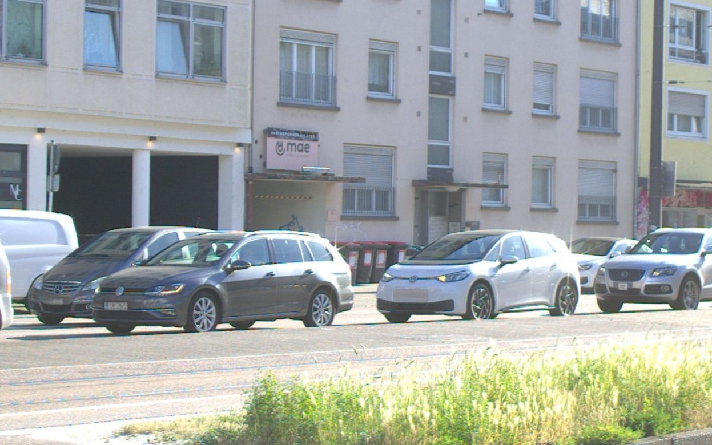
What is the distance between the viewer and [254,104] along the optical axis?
46091 millimetres

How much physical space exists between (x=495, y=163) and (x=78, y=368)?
3679cm

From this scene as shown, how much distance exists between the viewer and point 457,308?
31.6 m

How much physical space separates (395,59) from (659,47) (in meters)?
13.3

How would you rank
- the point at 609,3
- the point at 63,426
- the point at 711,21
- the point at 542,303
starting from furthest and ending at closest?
the point at 711,21, the point at 609,3, the point at 542,303, the point at 63,426

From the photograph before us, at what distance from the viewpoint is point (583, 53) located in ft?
192

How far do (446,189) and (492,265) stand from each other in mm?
22198

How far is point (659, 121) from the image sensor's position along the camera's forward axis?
6217cm

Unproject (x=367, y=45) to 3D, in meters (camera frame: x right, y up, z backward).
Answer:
(0.29, 4.53, -50.30)

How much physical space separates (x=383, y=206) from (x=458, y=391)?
126 feet

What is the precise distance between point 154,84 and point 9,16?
160 inches

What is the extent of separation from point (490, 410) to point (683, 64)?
2092 inches

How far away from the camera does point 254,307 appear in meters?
27.7

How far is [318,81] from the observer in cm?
4899

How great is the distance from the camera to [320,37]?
4891 centimetres

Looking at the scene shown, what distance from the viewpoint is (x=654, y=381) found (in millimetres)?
13640

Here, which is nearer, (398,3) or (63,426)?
(63,426)

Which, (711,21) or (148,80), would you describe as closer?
(148,80)

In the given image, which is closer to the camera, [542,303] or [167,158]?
[542,303]

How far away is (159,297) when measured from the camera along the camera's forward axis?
26.6 meters

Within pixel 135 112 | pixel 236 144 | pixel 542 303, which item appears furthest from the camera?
pixel 236 144

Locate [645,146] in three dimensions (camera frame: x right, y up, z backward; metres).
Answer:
(9.06, 2.37, -61.52)

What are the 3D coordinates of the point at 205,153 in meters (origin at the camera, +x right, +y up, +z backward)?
(-3.67, 1.67, -47.63)
